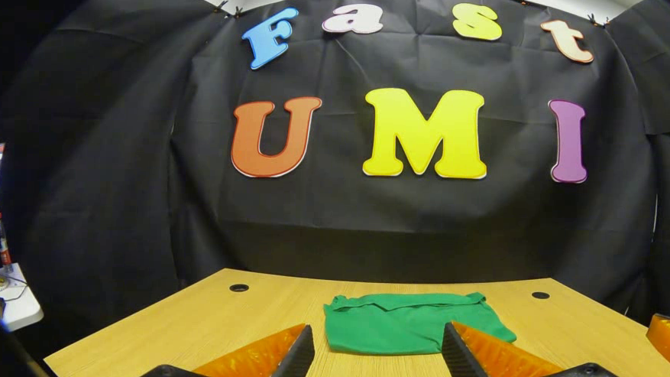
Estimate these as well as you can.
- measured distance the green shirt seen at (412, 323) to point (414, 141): 48.3 centimeters
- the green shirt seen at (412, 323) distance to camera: 38.1 centimeters
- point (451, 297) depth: 45.9 centimeters
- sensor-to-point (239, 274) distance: 63.4 centimeters
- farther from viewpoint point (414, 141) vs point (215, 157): point (215, 157)
